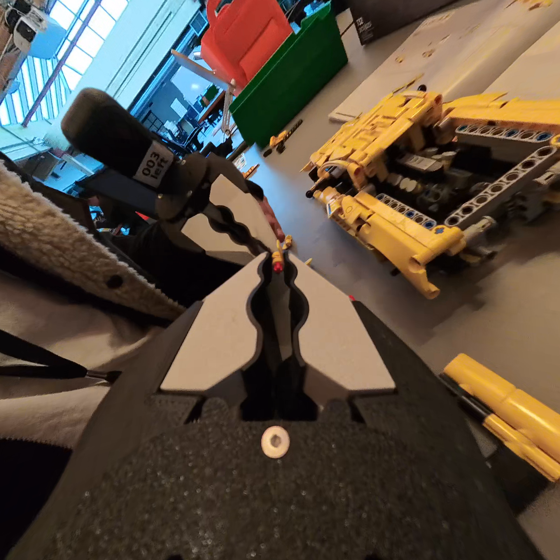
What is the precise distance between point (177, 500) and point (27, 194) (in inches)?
12.28

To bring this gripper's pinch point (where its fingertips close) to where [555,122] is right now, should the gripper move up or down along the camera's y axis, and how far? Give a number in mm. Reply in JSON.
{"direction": "up", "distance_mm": 61}

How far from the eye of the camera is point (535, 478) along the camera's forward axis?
0.09m

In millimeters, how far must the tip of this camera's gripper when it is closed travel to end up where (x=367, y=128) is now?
131

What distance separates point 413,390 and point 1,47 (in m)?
5.93

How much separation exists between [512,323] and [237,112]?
1.999 ft

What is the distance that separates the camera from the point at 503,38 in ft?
0.66

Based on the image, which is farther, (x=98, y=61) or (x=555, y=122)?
(x=98, y=61)

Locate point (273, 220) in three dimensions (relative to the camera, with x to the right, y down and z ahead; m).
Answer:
(-0.006, -0.054, 0.214)

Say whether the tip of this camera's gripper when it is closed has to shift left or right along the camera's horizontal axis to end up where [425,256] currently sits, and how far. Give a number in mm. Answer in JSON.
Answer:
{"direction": "right", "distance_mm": 77}

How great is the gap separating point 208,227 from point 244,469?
181mm

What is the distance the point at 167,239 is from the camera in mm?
352

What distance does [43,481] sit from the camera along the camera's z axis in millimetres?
158

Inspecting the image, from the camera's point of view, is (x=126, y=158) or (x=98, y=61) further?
(x=98, y=61)

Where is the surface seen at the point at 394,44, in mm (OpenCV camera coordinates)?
(198, -409, 408)

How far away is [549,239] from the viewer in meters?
0.13

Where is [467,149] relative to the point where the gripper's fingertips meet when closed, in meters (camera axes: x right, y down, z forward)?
(0.129, -0.074, 0.007)

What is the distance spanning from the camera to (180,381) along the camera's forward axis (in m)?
0.07

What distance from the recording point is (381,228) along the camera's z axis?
0.491 feet

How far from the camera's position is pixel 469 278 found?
14.6cm

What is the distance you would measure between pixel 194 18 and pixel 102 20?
1692mm

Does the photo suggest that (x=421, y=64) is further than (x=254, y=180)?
No

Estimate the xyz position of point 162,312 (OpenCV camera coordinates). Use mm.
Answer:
(-157, 43, 312)

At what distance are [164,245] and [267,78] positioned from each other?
432mm

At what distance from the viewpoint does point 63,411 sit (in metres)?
0.18

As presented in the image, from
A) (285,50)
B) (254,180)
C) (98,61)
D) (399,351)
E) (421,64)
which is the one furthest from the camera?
(98,61)

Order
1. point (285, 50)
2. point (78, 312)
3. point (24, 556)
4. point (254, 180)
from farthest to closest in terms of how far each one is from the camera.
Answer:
point (285, 50), point (254, 180), point (78, 312), point (24, 556)
